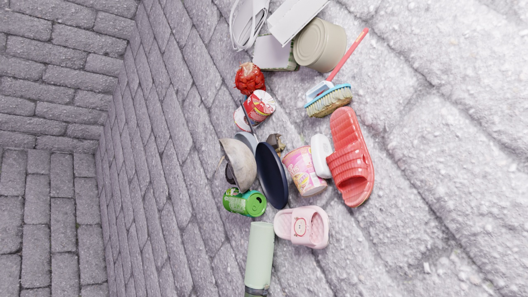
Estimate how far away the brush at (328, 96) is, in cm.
94.6
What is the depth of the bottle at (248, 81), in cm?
119.9
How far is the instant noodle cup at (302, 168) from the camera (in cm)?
96.3
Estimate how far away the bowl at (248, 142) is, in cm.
122.6
